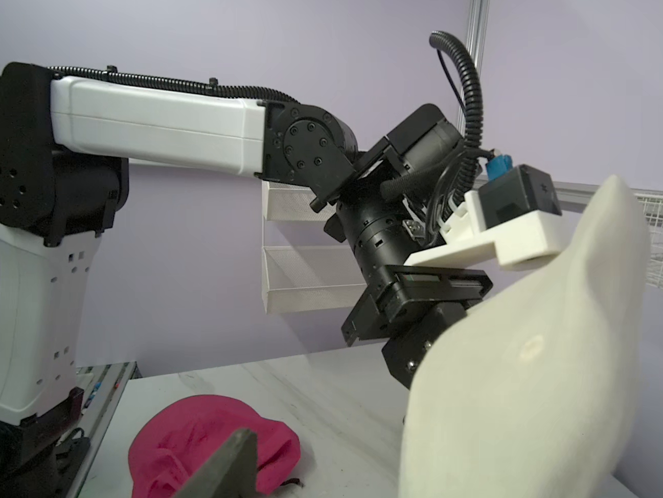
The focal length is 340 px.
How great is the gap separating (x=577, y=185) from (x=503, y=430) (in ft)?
1.996

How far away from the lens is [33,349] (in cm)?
38.1

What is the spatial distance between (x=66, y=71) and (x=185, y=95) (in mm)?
108

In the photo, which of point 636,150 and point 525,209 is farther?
point 636,150

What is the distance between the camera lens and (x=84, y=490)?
0.483m

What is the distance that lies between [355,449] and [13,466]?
0.398m

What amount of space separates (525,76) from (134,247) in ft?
2.732

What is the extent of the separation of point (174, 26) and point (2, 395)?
0.568 meters

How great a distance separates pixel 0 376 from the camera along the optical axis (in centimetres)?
39.4

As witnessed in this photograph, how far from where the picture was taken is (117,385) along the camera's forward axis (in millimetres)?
697

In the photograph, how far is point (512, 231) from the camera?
0.163m

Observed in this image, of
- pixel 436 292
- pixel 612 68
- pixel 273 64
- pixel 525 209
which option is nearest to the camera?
pixel 525 209

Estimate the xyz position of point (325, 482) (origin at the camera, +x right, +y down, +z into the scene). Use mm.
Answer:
(-5, 300, 481)

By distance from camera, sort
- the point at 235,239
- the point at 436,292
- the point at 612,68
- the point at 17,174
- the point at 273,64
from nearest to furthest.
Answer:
the point at 436,292 → the point at 17,174 → the point at 612,68 → the point at 273,64 → the point at 235,239

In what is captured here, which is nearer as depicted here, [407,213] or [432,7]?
[407,213]

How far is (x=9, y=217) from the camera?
13.09 inches

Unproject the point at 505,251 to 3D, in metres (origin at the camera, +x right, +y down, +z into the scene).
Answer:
(0.090, 0.001, 0.166)

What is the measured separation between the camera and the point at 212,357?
2.654 feet

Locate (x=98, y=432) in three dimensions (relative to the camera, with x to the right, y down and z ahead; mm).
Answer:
(-352, 264, 582)

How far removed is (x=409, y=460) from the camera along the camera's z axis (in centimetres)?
7.0

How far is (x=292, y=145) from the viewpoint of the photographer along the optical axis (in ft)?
0.872

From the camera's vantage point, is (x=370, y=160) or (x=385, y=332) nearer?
(x=385, y=332)

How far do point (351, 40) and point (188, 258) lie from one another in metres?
0.540
